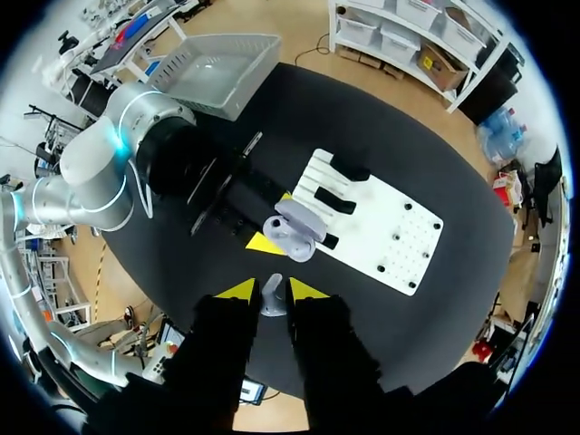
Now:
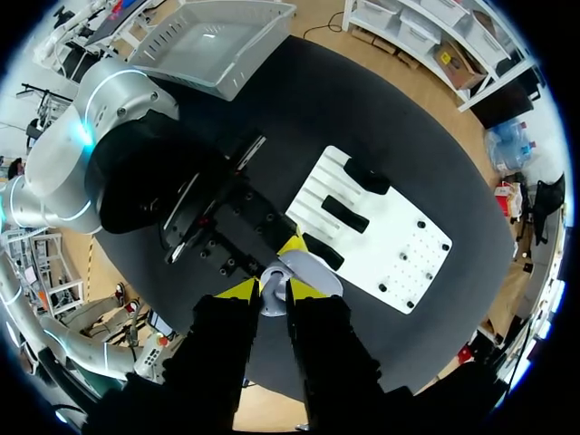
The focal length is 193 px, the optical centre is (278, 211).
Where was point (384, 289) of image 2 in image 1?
[383, 269]
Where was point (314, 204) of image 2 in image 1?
[308, 197]
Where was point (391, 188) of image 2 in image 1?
[372, 175]
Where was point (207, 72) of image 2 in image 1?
[212, 96]
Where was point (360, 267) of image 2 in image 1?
[356, 249]
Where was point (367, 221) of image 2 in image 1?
[354, 204]
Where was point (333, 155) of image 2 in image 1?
[321, 156]
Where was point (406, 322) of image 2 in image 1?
[410, 305]
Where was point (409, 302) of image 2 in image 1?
[410, 282]
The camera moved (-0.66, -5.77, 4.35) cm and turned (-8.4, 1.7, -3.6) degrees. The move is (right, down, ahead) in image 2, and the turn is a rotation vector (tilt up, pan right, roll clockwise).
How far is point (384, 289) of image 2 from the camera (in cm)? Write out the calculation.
In image 1: (383, 269)
Lens distortion: too large to triangulate
Depth ≈ 25.3 cm
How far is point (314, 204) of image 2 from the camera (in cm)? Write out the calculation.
In image 1: (308, 197)
Lens distortion: small
With the camera's turn undone = (308, 197) rotated by (8.4, -1.7, 3.6) degrees = (304, 170)
Shift in y = 170 - 204 = -34 px
Pixels from centre = 170 - 211 = -41 px
Depth = (focal length * move down - pixels from centre * move ahead) / shift = (193 * (-5.77) - (-41) * 4.35) / (-34) = (-1113.61 - (-178.35)) / (-34) = -935.26 / (-34) = 27.5 cm
